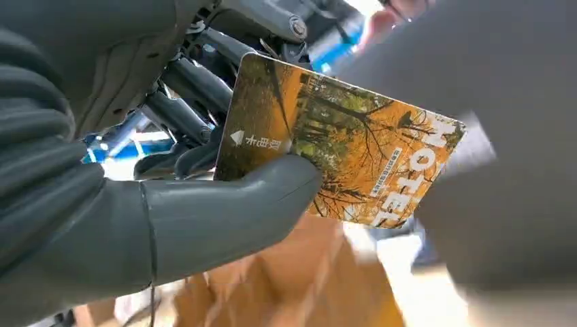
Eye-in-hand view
Q1. Which one's nearer, the spot at (465, 110) or the spot at (445, 248)?
A1. The spot at (465, 110) is nearer the lens.

